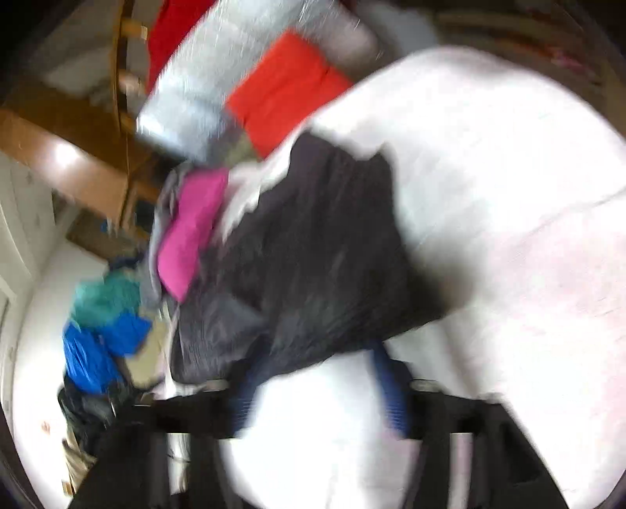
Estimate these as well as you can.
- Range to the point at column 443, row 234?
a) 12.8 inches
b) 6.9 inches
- b
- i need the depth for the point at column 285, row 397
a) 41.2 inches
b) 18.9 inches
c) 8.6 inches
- c
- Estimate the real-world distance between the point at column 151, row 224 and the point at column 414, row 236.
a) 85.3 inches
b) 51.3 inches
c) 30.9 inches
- b
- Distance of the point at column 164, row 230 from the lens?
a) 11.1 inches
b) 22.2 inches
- b
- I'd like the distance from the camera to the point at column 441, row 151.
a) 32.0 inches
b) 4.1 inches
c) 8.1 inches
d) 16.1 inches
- c
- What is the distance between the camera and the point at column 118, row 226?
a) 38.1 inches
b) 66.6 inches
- a
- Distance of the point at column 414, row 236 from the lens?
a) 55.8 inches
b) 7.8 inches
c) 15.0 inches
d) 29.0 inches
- b
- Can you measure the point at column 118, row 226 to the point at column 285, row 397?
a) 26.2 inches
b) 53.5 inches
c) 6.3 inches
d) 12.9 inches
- b
